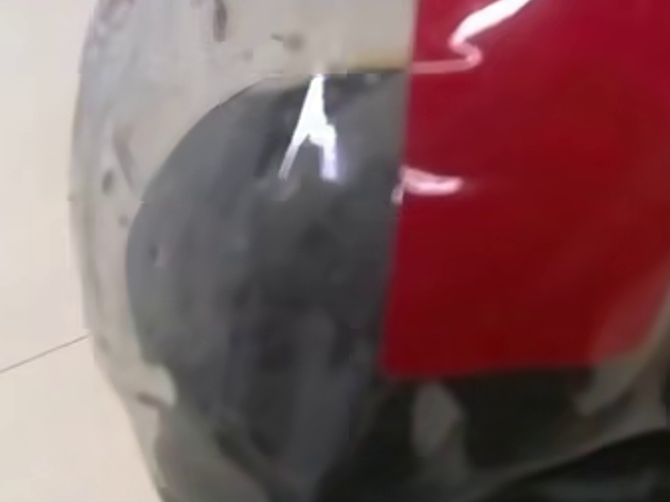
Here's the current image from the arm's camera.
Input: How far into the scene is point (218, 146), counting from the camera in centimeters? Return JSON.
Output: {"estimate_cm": 14.6}
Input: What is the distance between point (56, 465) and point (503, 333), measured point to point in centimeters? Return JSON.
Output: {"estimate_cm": 11.6}
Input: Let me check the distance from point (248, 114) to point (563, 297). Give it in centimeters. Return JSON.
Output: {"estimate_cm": 6.7}
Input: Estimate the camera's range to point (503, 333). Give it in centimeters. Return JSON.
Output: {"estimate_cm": 11.3}
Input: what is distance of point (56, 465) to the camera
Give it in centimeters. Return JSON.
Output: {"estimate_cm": 17.9}
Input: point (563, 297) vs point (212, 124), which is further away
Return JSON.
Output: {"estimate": "point (212, 124)"}
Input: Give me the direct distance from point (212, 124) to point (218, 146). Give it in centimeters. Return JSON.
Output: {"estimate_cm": 0.8}
